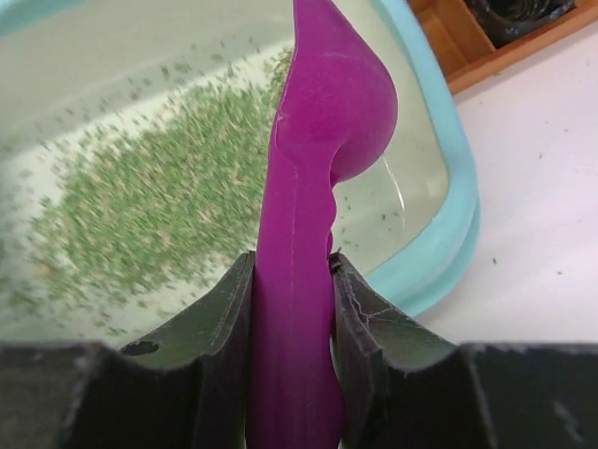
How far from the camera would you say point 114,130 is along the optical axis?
0.422m

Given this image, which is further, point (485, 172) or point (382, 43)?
point (485, 172)

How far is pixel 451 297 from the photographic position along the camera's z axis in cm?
39.2

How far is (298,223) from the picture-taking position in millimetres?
129

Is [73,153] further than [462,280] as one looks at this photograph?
Yes

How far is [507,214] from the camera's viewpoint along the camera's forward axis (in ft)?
1.306

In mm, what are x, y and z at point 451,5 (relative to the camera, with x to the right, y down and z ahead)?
(135, -194, 389)

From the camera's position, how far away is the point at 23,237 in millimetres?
413

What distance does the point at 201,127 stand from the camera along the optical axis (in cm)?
41.4

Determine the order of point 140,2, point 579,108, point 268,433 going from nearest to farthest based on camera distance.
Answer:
point 268,433
point 140,2
point 579,108

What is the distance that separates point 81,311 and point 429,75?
34.9 cm

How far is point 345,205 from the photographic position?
1.317 ft

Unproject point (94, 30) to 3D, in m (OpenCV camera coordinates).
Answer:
(-0.179, -0.170, 0.385)

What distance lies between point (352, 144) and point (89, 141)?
350mm

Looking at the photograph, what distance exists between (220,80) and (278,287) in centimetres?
34.7

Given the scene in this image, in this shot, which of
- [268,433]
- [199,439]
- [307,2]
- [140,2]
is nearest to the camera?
[199,439]

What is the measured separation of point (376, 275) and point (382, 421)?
0.601 feet

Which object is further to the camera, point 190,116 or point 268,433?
point 190,116

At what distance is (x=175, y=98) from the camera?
0.422 meters

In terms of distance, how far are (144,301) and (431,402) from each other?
15.36 inches

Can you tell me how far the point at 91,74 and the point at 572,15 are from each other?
43.1 cm

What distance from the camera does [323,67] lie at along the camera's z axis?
15.2cm

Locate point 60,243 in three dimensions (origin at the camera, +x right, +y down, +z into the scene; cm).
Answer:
(-21.9, 1.7, 41.0)
